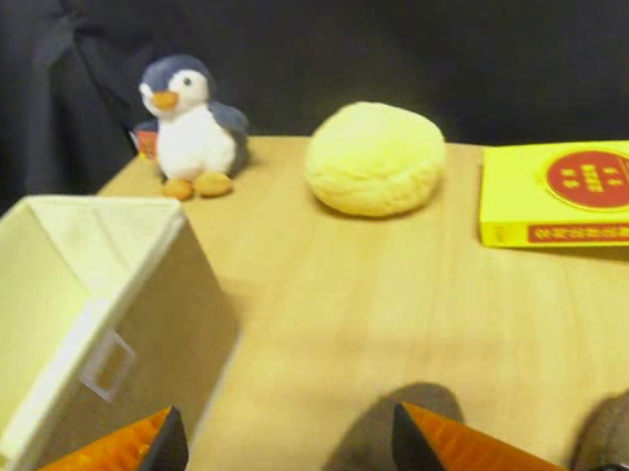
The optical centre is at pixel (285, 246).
<question>Taking the camera as the origin, where is the plush penguin? Express it as x, y, z in centimeters along x right, y down, z forward.</question>
<answer>(-13.0, -18.4, 51.9)</answer>
